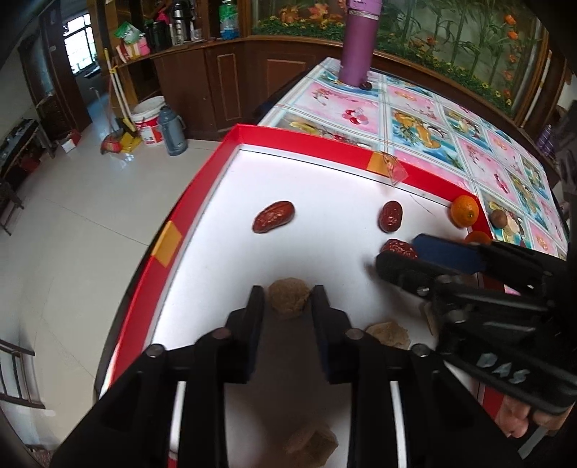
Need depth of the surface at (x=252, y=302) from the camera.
99 millimetres

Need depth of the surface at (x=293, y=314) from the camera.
115 millimetres

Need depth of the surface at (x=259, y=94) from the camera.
1169 millimetres

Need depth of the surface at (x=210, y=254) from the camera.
142 millimetres

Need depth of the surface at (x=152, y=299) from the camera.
110 millimetres

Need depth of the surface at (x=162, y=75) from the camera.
968 millimetres

